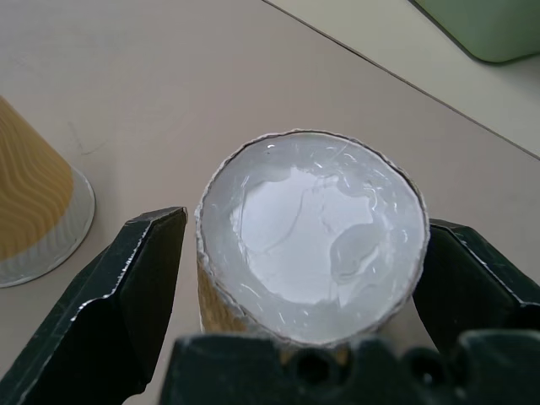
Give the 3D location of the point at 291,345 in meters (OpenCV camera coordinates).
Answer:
(0.005, 0.028, 0.064)

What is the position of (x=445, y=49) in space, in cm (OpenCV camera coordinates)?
(15.5, -13.3, 28.5)

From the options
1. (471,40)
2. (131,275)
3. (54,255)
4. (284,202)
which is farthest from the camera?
(471,40)

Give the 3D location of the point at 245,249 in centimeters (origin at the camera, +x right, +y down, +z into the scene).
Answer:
(-0.5, 1.1, 7.7)

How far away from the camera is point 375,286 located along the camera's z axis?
72 millimetres

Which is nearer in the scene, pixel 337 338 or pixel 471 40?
pixel 337 338

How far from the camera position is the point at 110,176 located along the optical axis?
0.587 ft

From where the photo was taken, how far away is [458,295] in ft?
0.241

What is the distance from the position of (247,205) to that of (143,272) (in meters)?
0.029

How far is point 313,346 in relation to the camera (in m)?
0.063

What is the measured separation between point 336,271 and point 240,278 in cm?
2.2

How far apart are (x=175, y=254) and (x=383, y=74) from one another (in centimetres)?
23.1

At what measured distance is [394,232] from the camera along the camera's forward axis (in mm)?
77

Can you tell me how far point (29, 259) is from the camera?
13.8 cm

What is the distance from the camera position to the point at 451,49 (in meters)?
0.286

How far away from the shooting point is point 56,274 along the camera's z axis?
5.93 inches

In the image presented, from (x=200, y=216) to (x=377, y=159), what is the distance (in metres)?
0.048

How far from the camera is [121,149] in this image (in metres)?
0.189

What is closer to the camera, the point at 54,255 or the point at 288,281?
the point at 288,281

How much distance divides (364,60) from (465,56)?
0.304 ft

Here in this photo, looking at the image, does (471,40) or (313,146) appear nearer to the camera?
(313,146)

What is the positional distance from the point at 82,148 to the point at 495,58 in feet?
0.989

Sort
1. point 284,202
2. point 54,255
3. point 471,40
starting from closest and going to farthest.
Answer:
1. point 284,202
2. point 54,255
3. point 471,40
